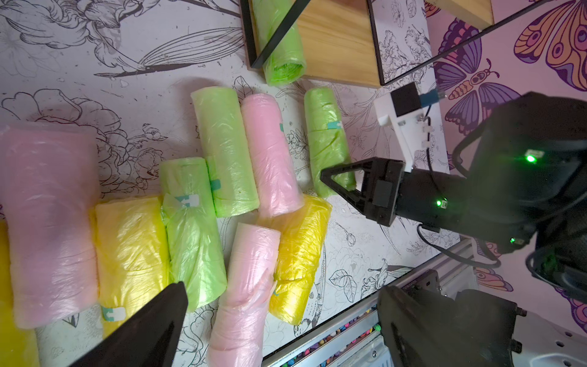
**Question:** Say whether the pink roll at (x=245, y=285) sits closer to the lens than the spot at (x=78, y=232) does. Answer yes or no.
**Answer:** no

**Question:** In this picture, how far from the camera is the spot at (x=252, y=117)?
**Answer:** about 0.248 m

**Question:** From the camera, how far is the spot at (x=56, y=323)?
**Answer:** about 0.177 m

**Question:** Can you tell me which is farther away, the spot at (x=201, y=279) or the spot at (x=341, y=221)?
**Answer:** the spot at (x=341, y=221)

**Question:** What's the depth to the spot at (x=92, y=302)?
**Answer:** about 0.164 m

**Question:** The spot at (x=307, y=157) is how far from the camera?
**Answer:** about 0.327 m

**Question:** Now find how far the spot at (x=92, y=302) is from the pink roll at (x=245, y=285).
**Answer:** about 0.124 m

